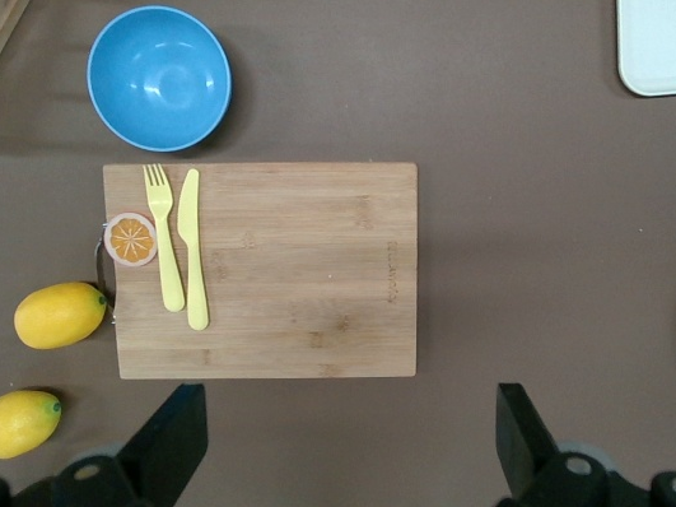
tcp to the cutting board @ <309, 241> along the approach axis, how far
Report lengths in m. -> 0.365 m
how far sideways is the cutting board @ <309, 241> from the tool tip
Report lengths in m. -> left by 0.069 m
